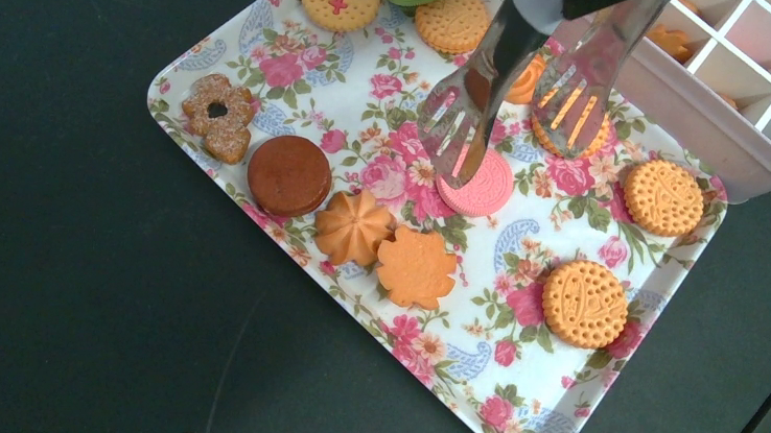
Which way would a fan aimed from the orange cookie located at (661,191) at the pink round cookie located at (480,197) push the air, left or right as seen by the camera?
left

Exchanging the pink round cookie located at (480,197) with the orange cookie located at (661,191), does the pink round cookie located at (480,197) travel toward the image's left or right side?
right

